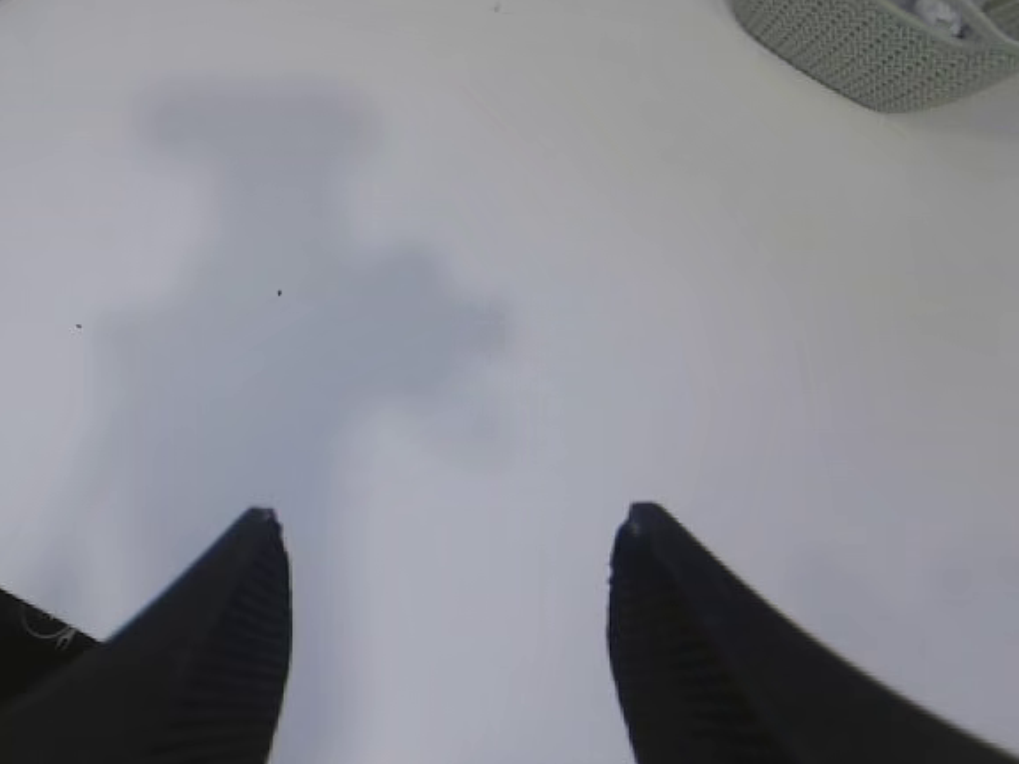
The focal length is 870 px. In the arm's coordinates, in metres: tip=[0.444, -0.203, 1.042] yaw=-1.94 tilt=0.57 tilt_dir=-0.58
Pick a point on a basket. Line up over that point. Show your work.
Basket: at (803, 7)
Spot straight below the gripper: (355, 481)
Error right in the picture ≈ 0.205 m
Error up in the picture ≈ 0.216 m
Picture right, in the arm's axes = (cos(yaw), sin(yaw)) = (cos(-1.94), sin(-1.94)) = (-0.361, -0.933)
Picture up, in the arm's axes = (-sin(yaw), cos(yaw)) = (0.933, -0.361)
Move = error right × picture right + error up × picture up = 0.205 × (-0.361, -0.933) + 0.216 × (0.933, -0.361) = (0.128, -0.269) m
Goal = tip + move = (0.444, -0.203) + (0.128, -0.269) = (0.572, -0.472) m
Distance to move = √(0.128² + (-0.269)²) = 0.298 m
Already lined up (within 0.02 m)? 0.298 ≥ 0.02, so no
